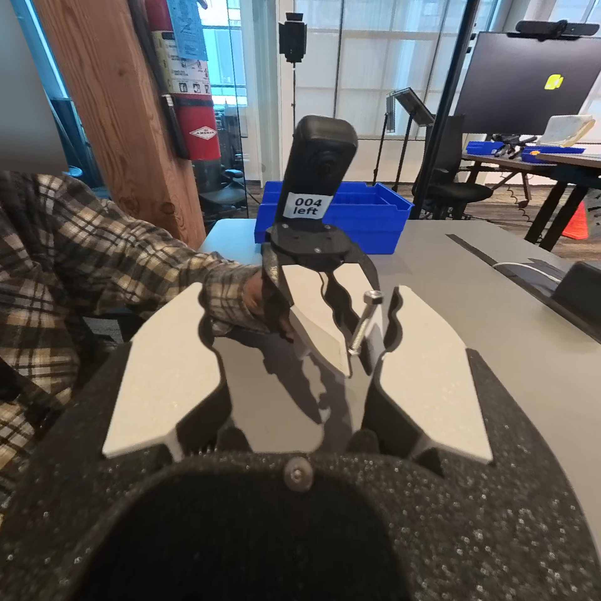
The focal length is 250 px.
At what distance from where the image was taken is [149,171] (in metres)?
0.632

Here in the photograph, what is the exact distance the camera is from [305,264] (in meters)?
0.208

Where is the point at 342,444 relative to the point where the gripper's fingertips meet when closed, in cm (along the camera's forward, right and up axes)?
(6.9, 3.6, -13.1)

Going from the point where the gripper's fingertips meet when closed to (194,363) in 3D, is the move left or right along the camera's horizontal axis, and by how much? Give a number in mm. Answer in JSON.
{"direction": "left", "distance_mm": 32}

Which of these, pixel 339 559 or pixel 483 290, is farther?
pixel 483 290

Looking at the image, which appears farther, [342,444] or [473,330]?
[473,330]

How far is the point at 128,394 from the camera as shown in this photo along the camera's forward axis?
6.8 cm

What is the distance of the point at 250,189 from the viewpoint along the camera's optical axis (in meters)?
4.304

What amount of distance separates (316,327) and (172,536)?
0.400 feet

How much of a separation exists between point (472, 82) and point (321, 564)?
4.629 metres

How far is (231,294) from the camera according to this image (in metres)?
0.264

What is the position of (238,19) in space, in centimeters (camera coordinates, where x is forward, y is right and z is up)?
(348.1, -85.8, 388.3)

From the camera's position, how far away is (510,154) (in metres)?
2.198

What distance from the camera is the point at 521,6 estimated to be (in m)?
3.474

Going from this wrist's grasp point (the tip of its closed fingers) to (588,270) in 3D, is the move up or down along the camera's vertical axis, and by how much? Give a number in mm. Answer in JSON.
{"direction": "up", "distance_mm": 33}

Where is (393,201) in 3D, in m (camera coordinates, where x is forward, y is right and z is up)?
(0.531, 0.197, 0.208)

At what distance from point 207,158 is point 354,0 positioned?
5.037 m

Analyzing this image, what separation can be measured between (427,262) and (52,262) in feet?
1.958

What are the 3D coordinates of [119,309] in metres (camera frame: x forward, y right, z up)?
(0.424, -0.305, -0.016)

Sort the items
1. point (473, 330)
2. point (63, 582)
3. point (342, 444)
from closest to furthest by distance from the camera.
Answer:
point (63, 582) < point (342, 444) < point (473, 330)

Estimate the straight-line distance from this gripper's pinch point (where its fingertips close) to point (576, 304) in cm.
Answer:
47.4

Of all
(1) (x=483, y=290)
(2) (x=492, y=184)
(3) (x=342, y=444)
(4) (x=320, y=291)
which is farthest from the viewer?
(2) (x=492, y=184)

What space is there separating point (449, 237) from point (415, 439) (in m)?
0.668

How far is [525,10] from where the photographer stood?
3.434 m

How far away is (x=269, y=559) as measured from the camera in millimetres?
39

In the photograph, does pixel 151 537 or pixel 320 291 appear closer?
pixel 151 537

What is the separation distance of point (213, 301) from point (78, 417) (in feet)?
0.734
